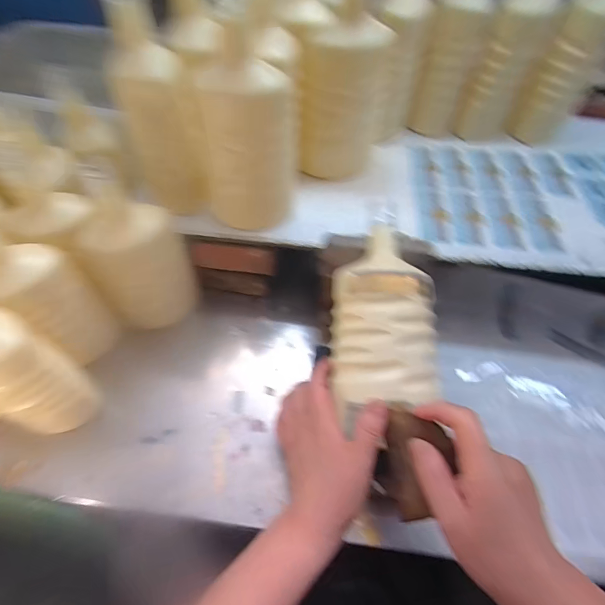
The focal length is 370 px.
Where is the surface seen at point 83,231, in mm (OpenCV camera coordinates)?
(-233, -76, 376)

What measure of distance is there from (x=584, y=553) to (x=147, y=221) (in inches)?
22.29

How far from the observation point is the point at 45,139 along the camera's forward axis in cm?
45.6

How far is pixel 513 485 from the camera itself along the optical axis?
0.924 feet

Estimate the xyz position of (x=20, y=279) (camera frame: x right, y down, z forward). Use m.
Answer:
(-0.289, -0.024, 0.362)

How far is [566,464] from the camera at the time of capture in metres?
0.449

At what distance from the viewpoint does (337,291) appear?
398 millimetres

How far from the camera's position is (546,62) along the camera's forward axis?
1.624 feet

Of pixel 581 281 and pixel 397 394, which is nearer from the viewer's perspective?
pixel 397 394

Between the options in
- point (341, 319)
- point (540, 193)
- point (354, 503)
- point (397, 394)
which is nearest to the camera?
point (354, 503)

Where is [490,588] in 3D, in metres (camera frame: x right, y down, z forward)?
(0.125, 0.191, 0.274)

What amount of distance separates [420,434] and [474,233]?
264 millimetres

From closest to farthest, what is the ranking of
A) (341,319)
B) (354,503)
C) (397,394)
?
(354,503), (397,394), (341,319)

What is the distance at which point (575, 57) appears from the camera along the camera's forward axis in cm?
47.9

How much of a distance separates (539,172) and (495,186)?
0.232ft

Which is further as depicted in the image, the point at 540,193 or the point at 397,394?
the point at 540,193

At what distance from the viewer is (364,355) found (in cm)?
37.2

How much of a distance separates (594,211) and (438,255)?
0.730ft

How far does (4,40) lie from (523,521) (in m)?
1.122

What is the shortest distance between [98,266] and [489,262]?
0.446 metres

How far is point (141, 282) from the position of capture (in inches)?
17.41

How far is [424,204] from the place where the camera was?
19.38 inches

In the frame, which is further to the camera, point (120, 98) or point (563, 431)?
point (563, 431)
